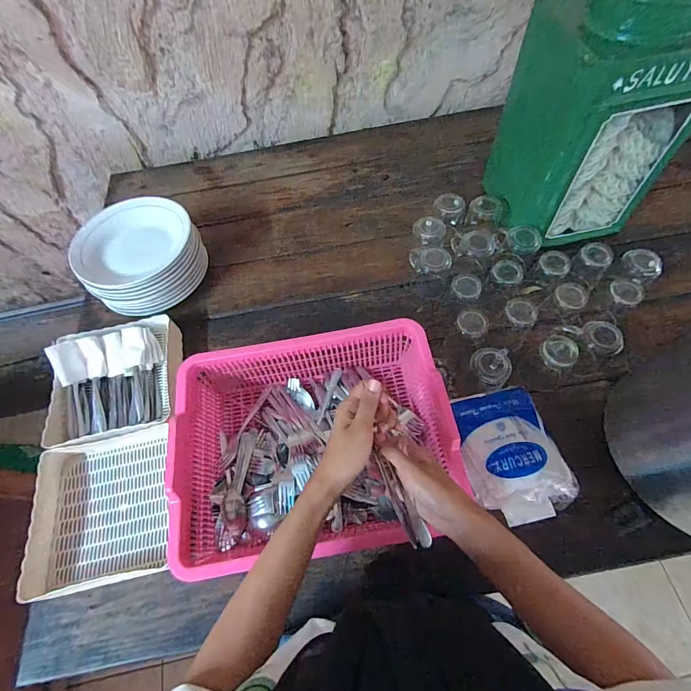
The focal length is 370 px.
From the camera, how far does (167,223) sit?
0.716 metres

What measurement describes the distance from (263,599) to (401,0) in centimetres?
108.5

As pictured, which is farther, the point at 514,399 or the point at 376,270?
the point at 376,270

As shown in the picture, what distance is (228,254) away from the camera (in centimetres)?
82.2

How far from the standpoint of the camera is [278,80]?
36.05 inches

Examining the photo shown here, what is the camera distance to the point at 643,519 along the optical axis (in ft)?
1.649

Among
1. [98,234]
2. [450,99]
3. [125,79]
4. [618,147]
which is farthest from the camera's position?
[450,99]

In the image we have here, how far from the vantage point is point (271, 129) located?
3.377ft

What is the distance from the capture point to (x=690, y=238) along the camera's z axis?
729 mm

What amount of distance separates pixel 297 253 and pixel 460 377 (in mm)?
440

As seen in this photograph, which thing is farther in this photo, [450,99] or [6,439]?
[6,439]

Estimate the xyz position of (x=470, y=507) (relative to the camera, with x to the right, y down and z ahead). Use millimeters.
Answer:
(122, 158, 359)

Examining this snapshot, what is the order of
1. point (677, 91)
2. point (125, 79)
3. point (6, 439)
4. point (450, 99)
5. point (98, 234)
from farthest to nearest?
1. point (6, 439)
2. point (450, 99)
3. point (125, 79)
4. point (98, 234)
5. point (677, 91)

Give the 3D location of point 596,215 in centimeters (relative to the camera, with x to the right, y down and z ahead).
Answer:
(50.1, -25.8, 74.1)

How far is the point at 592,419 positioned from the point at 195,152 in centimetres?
114.2

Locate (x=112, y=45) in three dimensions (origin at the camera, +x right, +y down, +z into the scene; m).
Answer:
(-0.488, -0.629, 0.788)

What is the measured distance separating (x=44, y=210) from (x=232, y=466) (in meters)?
1.085

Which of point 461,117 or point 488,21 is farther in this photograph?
point 461,117

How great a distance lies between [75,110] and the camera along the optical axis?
2.952 ft

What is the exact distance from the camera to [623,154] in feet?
2.064

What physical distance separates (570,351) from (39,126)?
4.177ft

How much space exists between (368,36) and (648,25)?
1.902ft

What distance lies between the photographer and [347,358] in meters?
0.659
